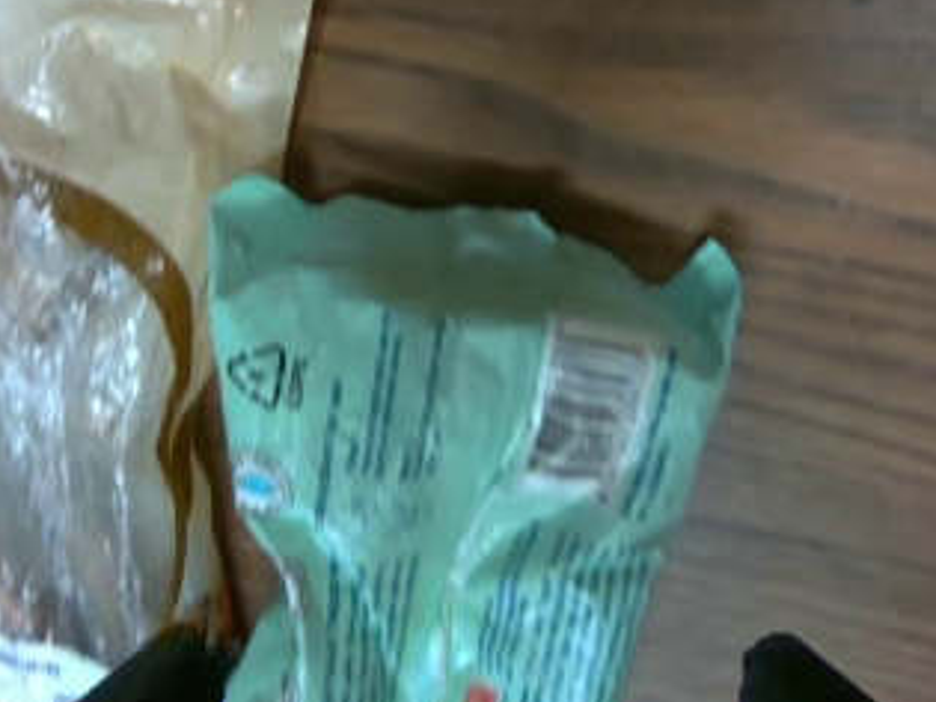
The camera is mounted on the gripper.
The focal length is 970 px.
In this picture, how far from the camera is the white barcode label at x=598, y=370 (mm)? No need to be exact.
138
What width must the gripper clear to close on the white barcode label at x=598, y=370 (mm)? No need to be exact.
15
